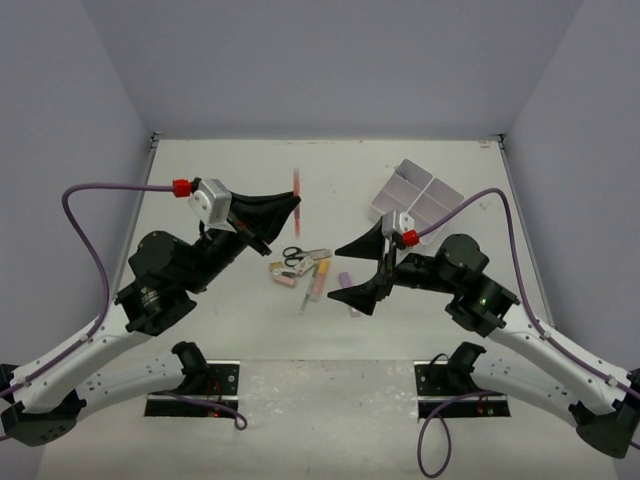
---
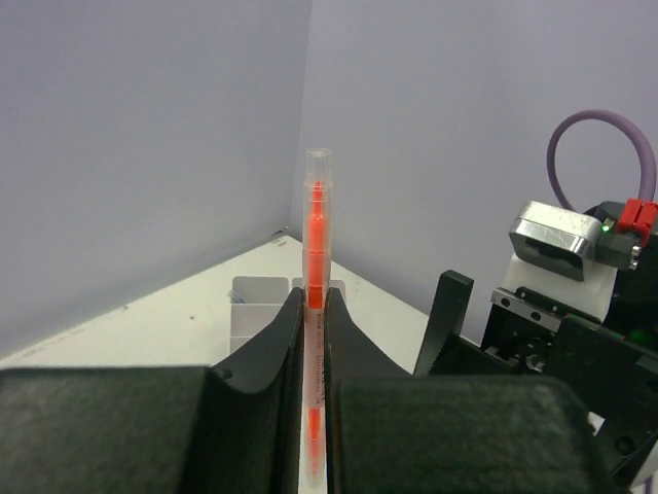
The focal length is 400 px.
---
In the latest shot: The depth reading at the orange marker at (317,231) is 132 mm.
